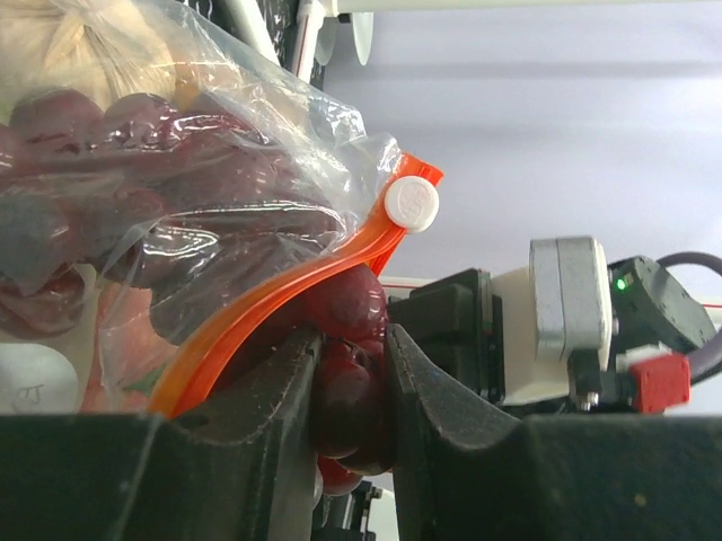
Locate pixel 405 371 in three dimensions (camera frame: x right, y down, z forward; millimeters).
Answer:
(9, 21, 103)

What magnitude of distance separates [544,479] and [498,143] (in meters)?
0.815

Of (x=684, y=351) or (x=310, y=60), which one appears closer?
(x=684, y=351)

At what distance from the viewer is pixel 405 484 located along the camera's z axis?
91mm

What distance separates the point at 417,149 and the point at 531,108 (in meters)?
0.193

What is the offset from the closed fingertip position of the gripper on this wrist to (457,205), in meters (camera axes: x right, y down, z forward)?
(0.159, -0.124, 0.644)

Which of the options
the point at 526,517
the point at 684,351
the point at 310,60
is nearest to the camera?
the point at 526,517

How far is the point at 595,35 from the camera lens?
0.779 metres

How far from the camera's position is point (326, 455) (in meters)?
0.112

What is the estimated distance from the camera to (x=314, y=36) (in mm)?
610

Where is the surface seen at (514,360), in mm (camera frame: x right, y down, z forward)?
(67, 39, 210)

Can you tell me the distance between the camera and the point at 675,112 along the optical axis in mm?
751

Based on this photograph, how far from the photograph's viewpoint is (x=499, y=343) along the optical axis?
0.718 ft

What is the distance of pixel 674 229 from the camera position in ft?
2.424

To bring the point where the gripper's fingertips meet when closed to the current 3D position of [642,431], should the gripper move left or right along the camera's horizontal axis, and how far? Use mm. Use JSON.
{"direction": "right", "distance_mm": 22}

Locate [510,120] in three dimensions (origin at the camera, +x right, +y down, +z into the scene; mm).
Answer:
(242, -244, 790)

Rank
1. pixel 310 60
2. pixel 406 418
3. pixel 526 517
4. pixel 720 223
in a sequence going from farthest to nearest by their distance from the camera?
pixel 720 223
pixel 310 60
pixel 406 418
pixel 526 517

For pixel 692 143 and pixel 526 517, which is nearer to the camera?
pixel 526 517

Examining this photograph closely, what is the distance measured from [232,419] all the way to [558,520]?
56mm

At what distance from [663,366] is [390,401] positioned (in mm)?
115

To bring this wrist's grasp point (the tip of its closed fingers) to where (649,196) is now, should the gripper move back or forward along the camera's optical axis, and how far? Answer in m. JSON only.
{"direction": "forward", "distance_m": 0.599}

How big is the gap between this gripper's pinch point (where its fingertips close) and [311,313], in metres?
0.024

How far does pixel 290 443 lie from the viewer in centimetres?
8.4

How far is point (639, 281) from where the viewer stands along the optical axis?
9.23 inches

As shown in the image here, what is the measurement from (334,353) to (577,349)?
9.8 cm

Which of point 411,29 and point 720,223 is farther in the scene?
point 411,29

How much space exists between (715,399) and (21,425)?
2.850 feet
